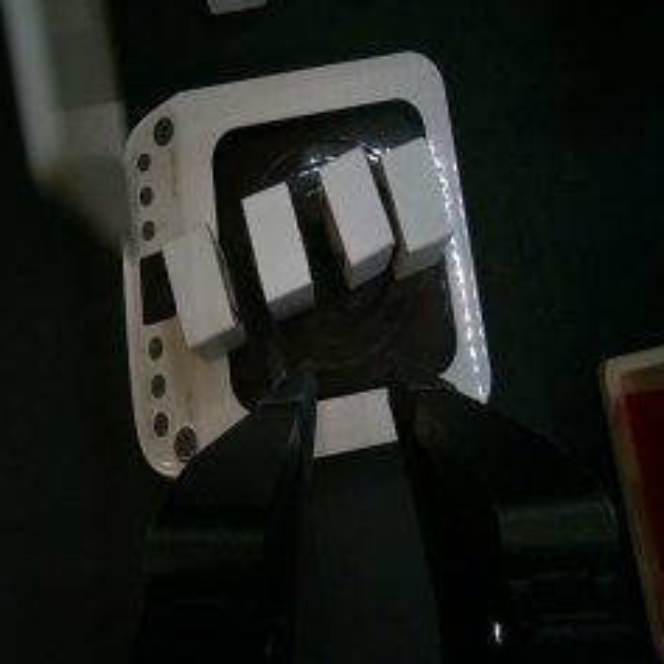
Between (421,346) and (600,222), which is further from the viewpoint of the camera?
(600,222)

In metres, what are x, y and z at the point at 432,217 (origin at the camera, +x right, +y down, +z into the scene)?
(0.041, -0.035, 0.181)

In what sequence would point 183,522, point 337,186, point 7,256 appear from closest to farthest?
point 183,522 → point 337,186 → point 7,256

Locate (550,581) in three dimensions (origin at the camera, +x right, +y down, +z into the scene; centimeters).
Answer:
(3.6, 3.0, 7.1)

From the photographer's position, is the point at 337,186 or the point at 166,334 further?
the point at 166,334

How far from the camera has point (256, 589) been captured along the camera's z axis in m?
0.070

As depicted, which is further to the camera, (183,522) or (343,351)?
(343,351)

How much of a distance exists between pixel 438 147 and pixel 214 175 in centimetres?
11.3

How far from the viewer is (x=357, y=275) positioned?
0.639 feet

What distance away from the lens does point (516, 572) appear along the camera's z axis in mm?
71

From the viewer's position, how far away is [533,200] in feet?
0.818

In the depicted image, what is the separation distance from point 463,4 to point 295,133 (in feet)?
0.437

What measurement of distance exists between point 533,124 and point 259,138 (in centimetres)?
16.0

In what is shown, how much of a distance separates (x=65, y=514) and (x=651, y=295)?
0.322m

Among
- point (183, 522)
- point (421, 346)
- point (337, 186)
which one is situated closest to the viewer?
point (183, 522)

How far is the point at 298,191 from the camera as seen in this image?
0.216 meters

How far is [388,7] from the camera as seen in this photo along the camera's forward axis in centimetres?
26.6

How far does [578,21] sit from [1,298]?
35.5cm

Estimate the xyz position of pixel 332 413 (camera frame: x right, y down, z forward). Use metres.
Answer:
(0.000, 0.028, 0.207)

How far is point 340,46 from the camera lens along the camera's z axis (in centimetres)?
26.1

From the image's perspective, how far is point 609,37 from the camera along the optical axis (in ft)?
0.873

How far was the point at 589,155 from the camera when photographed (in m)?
0.254

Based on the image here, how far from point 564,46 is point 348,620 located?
0.276 m
